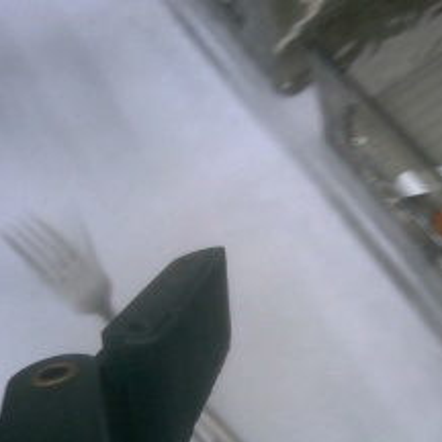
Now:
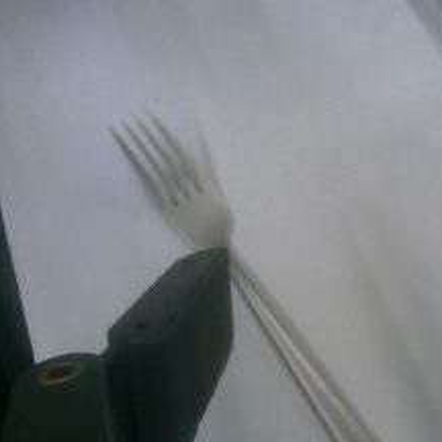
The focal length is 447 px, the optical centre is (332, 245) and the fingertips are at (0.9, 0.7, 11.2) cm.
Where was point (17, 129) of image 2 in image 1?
out of view
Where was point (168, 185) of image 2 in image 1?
[56, 267]
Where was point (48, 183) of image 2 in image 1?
out of view
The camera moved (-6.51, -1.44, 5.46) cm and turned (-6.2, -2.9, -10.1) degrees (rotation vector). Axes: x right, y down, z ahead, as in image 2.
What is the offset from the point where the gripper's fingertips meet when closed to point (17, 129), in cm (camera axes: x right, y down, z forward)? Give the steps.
Same point in image 1: out of view, so can't triangulate
Depth ~ 21.0 cm
Right of the camera ~ -15.0 cm
Down from the camera ~ -5.5 cm
From the fingertips = (right, down, depth) - fingertips = (-15.0, -5.5, 21.0) - (0.9, 0.7, 11.2) = (-15.9, -6.2, 9.8) cm
Between the fingers? no
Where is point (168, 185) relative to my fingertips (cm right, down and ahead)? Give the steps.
Same point in image 1: (56, 267)
Lens distortion: small
Corrected for the turn = (56, 267) rotated by (6.2, 2.9, 10.1) degrees = (89, 173)
Disparity in x = 89 - 168 = -79 px
Pixels from centre = 89 - 332 = -243 px
Depth = (focal length * move right - pixels from centre * move ahead) / disparity = (447 * (-6.51) - (-243) * 5.46) / (-79) = (-2909.97 - (-1326.78)) / (-79) = -1583.19 / (-79) = 20.0 cm
Right of the camera = (x - centre x) * depth / focal length = (168 - 332) * 20.0 / 447 = -7.3 cm
Down from the camera = (y - centre y) * depth / focal length = (185 - 245) * 20.0 / 447 = -2.7 cm
From the fingertips = (right, down, depth) - fingertips = (-7.3, -2.7, 20.0) - (0.9, 0.7, 11.2) = (-8.2, -3.4, 8.8) cm
Between the fingers? no
